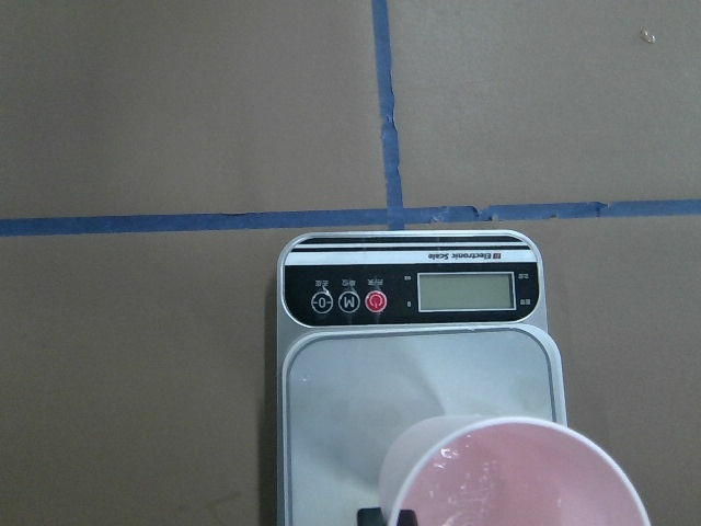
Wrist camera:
Could you check if the spot at (406,36) is closer to the camera than 80cm?
Yes.
What's the depth to the spot at (562,109) in centimeters?
Estimated at 32.4cm.
What is the depth value of the spot at (474,248) in centimeters?
28.6cm from the camera.
Are the camera and the spot at (508,106) more than 72cm apart?
No.
Could you tell me how far apart the spot at (372,202) and the spot at (665,267) really are in centimeters?
That's roughly 18.7cm.
Camera-to-spot at (113,445) range in centimeters?
I'd say 27.6cm.
